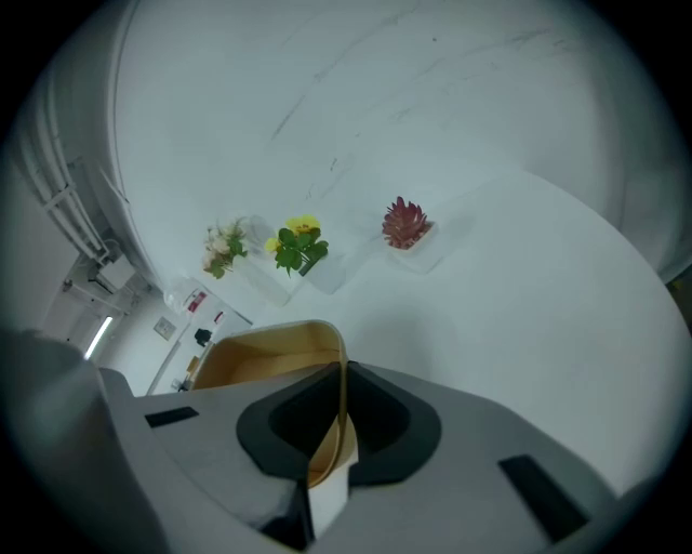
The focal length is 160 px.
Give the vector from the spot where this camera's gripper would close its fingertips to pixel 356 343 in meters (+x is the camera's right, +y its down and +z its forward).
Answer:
(0.020, 0.037, 0.114)

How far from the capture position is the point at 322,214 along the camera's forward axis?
1.174 ft

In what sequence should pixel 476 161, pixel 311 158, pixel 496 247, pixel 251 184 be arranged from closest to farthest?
pixel 496 247, pixel 476 161, pixel 311 158, pixel 251 184

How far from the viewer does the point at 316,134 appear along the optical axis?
0.236 meters

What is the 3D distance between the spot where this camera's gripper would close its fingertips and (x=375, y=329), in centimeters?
12.1

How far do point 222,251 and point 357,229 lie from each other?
1.178ft

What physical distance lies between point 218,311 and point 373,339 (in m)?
1.359

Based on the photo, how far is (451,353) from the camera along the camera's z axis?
0.448 feet

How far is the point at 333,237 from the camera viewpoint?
397 mm

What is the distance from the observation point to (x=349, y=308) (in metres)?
0.281

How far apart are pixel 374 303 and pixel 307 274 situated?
0.126 meters

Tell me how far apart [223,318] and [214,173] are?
1119mm

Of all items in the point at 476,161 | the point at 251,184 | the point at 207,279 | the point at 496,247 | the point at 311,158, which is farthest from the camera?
the point at 207,279

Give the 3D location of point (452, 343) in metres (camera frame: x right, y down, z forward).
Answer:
(0.107, 0.065, 0.142)

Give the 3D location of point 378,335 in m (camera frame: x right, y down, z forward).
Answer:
(0.042, 0.075, 0.207)

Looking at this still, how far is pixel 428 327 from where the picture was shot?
0.171 m

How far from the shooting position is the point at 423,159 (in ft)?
0.739

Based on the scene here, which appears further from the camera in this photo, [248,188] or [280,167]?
[248,188]

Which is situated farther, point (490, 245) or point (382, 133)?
point (382, 133)

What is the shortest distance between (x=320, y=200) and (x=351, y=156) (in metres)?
0.117

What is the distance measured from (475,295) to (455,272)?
4.6 centimetres

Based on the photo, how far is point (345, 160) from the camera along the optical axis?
26.2 cm

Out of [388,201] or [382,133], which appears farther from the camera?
[388,201]

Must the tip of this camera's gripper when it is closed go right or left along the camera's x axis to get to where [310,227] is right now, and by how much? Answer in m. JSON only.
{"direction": "left", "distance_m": 0.051}

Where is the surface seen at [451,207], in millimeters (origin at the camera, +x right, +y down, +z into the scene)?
(197, -138, 262)

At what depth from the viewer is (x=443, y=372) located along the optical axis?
129mm

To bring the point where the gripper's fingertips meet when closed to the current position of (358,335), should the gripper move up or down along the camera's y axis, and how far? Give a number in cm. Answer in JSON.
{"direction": "down", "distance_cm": 2.9}
